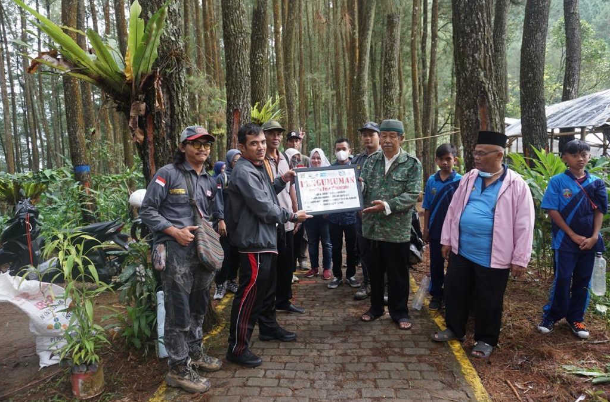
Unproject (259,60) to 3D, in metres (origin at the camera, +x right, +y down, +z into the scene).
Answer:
(-1.01, -3.09, 8.22)

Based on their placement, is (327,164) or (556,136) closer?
(327,164)

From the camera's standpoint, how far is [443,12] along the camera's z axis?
17.2m

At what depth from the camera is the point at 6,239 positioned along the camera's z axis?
562 cm

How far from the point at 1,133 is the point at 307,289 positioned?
125ft

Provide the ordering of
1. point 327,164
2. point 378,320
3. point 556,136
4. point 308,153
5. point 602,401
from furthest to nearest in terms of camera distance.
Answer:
point 308,153
point 556,136
point 327,164
point 378,320
point 602,401

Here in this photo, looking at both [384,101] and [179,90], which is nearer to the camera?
[179,90]

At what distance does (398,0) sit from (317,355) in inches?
409

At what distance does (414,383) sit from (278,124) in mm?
2965

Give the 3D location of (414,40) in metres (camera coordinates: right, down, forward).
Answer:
(4.25, -6.22, 14.52)

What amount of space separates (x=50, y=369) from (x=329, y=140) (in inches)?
1096

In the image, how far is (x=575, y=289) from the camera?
3.88 metres

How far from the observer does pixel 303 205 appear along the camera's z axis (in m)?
4.09

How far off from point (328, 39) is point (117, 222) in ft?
69.0

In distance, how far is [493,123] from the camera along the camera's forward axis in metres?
4.39

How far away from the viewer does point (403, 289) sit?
166 inches

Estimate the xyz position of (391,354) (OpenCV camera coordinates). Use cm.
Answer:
(83, 148, 361)

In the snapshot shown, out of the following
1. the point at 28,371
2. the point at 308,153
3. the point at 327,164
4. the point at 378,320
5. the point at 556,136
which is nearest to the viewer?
the point at 28,371

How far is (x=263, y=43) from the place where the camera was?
824 centimetres

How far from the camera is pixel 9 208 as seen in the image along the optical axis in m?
8.99

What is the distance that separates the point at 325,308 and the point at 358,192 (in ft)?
5.27

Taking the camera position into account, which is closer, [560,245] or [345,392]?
[345,392]

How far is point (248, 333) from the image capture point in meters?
3.52
